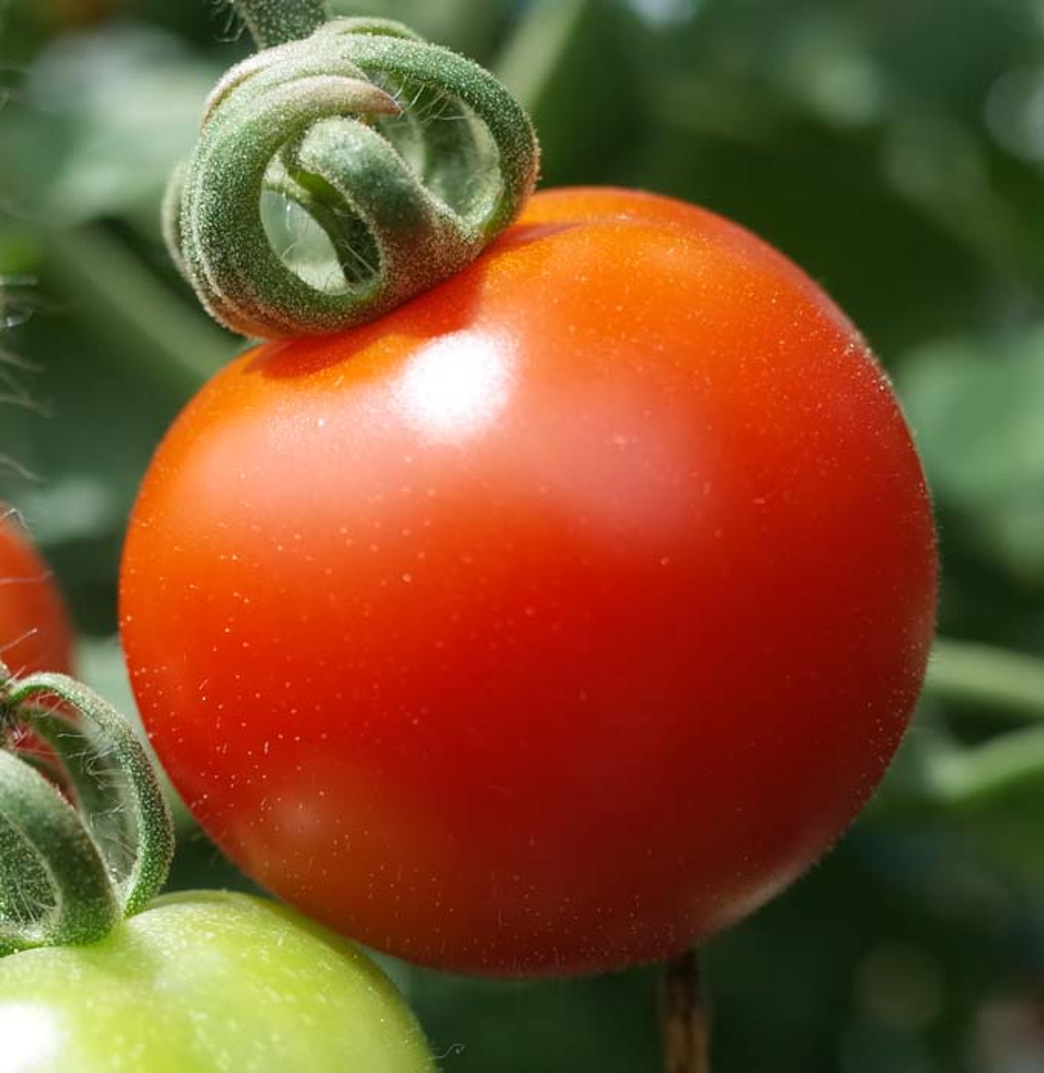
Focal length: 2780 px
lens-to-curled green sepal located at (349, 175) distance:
131 mm
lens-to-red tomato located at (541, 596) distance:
125 mm
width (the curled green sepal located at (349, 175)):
18 mm
